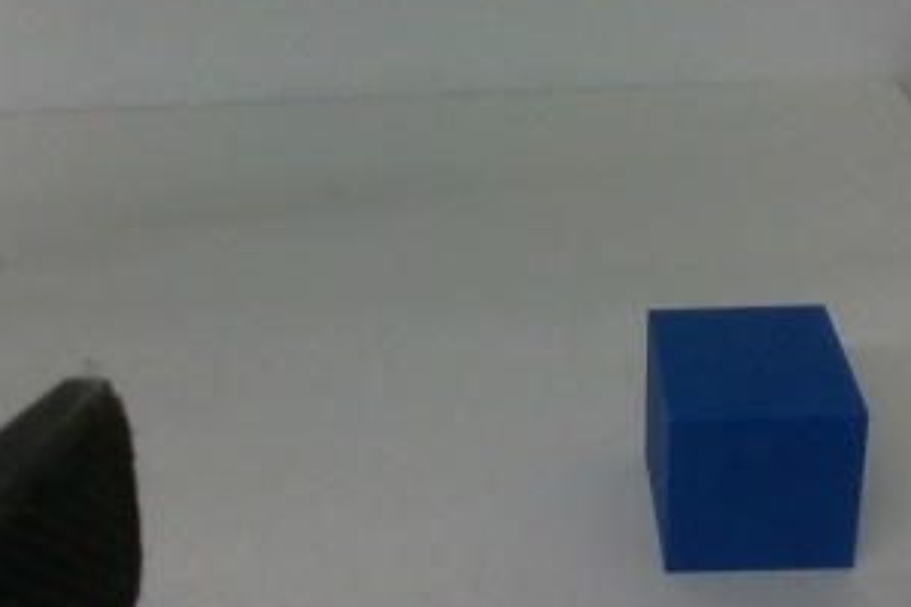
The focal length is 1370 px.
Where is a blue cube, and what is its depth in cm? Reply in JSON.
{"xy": [754, 438], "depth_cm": 34.1}
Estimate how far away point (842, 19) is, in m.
0.648
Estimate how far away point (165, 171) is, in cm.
59.8
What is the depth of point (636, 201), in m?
0.559
